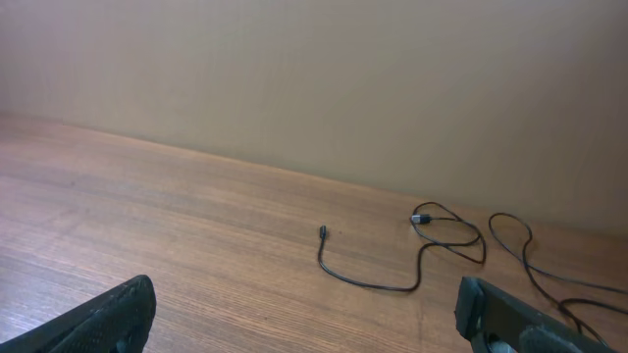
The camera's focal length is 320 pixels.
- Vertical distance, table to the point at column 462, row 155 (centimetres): 9
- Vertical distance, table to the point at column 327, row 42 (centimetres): 25
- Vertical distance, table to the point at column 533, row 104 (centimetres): 20
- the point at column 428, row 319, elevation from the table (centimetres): 0
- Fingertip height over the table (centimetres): 20
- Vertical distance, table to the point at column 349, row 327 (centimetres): 0
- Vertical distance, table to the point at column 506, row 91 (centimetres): 22
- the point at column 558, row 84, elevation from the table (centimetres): 24
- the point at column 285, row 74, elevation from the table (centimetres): 19
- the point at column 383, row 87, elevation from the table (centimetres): 19
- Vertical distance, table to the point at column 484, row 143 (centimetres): 12
